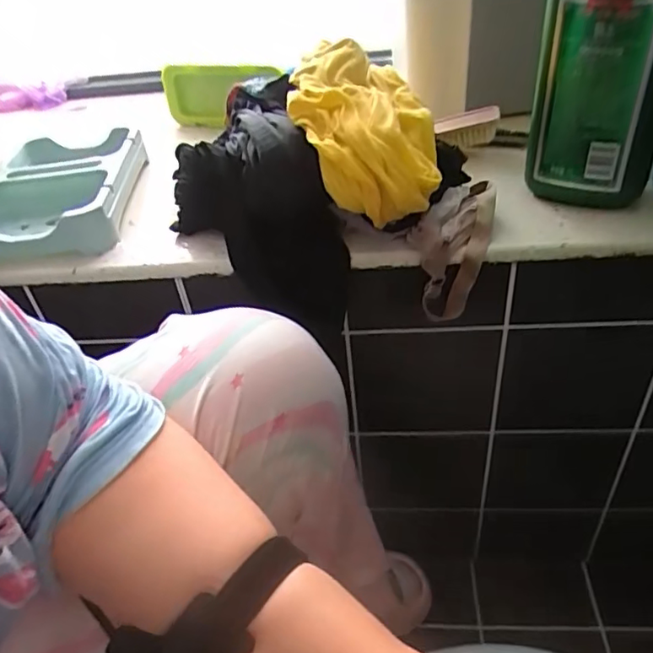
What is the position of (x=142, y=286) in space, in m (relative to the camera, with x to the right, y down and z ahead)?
(-0.166, -0.036, 0.517)

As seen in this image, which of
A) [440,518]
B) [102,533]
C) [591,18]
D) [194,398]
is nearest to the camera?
[102,533]

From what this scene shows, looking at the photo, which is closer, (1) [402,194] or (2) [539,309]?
(1) [402,194]

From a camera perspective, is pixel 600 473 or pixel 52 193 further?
pixel 600 473

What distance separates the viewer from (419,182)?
1.440 feet

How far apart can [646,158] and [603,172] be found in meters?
0.038

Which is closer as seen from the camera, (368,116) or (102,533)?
(102,533)

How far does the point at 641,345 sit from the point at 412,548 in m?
0.390

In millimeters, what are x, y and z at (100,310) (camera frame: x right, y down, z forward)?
(-206, -14, 524)

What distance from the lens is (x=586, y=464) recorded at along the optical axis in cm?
64.8

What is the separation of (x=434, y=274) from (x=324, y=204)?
0.363 feet

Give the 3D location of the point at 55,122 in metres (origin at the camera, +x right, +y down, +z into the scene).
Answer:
(-0.410, -0.308, 0.867)

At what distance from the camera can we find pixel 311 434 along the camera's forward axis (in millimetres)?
408

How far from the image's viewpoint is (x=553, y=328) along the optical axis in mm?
531

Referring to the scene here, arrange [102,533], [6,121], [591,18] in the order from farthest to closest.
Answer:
[6,121], [591,18], [102,533]

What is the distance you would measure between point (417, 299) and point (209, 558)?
29.8 cm

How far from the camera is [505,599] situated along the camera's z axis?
0.778 m

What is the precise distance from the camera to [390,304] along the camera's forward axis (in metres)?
0.522

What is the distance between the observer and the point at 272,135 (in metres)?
0.479

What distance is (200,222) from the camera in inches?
20.96

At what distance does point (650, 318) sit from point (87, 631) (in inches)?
19.84

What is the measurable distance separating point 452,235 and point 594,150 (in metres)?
0.133

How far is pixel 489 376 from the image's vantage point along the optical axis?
55.8 centimetres
